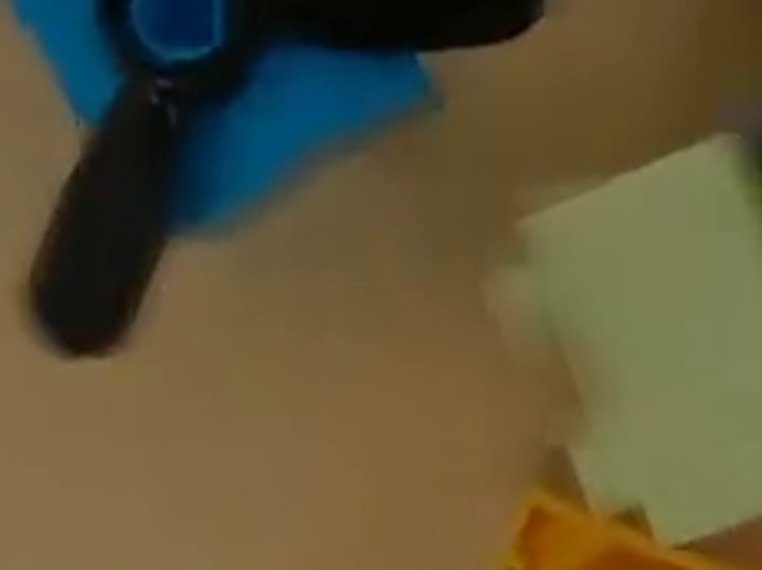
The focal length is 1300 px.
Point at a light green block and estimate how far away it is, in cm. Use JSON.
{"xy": [660, 286], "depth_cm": 11.7}
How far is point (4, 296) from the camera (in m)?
0.16
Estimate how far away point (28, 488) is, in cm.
16.0
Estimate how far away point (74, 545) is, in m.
0.16
